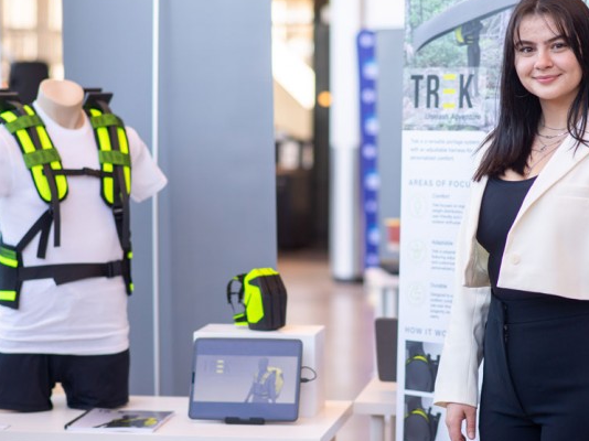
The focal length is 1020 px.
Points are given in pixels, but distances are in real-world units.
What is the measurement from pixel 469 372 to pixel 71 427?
1238mm

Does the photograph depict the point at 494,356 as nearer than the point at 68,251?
Yes

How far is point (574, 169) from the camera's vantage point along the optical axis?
1904mm

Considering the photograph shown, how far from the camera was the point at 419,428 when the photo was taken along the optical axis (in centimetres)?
302

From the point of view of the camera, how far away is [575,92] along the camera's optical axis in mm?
1992

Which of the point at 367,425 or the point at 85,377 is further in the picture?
the point at 367,425

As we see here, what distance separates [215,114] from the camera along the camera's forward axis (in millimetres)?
3565

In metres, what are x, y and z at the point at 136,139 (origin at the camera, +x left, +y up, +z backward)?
(0.49, 0.25, -3.18)

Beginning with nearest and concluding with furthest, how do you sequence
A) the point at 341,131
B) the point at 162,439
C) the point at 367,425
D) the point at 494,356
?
the point at 494,356 → the point at 162,439 → the point at 367,425 → the point at 341,131

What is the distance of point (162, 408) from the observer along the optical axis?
3067 mm

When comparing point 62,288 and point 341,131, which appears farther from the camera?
point 341,131

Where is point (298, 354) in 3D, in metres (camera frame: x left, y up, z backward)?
(-0.01, -0.38, -2.87)

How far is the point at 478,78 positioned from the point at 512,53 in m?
0.86

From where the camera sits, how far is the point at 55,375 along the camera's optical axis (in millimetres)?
3010

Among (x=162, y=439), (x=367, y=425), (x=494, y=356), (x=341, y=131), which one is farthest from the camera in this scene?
(x=341, y=131)

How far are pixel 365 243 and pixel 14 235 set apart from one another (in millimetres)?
6756

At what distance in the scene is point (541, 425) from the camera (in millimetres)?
1940

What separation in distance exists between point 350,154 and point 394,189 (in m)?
1.65

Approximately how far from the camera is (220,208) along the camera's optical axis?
360 centimetres

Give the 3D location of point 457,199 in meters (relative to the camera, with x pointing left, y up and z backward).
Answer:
(-0.47, 0.06, -2.93)

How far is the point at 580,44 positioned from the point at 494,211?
0.36 m

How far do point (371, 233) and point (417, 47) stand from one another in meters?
6.31

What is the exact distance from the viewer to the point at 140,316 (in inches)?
144
